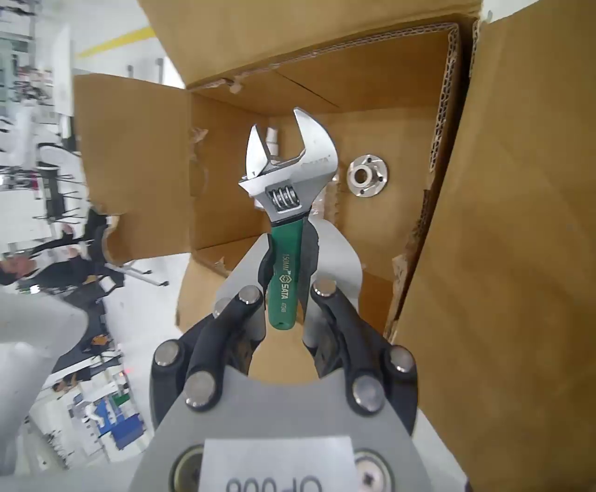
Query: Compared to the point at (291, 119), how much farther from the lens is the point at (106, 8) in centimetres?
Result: 192.5 centimeters
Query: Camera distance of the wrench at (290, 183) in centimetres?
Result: 11.1 centimeters
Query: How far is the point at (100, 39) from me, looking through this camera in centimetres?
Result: 248.4 centimeters
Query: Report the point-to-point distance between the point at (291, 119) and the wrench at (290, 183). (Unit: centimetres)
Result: 29.2 centimeters
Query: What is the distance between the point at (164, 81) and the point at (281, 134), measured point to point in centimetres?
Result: 199.5 centimeters
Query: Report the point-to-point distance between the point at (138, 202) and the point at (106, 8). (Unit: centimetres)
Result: 385.1 centimeters
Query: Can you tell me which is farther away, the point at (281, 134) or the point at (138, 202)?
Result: the point at (281, 134)
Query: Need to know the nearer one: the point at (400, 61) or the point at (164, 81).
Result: the point at (400, 61)
